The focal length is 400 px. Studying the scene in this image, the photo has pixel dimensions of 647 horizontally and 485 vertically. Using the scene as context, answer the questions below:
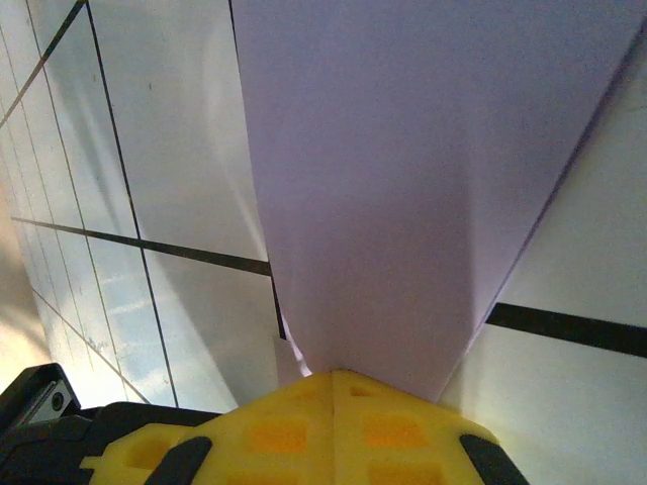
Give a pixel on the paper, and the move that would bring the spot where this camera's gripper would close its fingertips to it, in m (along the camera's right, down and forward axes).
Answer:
[404,182], offset (0.011, -0.045, -0.027)

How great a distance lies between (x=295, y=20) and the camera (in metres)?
0.075

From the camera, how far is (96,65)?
0.163 metres

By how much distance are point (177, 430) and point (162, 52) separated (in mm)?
109

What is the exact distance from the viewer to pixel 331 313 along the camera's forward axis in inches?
3.49

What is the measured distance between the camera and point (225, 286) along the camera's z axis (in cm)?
12.5

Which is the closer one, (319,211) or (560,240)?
(560,240)

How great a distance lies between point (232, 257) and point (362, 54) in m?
0.071

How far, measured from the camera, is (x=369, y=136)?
0.069m

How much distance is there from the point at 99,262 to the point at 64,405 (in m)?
0.122

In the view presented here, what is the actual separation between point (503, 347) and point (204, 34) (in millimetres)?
99

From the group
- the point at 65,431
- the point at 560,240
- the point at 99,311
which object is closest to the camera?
the point at 560,240

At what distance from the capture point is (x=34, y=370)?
0.131m

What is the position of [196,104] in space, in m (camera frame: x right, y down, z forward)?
(-0.036, -0.040, 0.112)

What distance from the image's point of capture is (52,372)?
13.4 cm

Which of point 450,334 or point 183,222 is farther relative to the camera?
point 183,222

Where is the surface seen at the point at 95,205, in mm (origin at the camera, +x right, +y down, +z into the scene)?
(-123, -22, 215)

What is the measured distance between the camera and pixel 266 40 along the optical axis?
0.082 meters
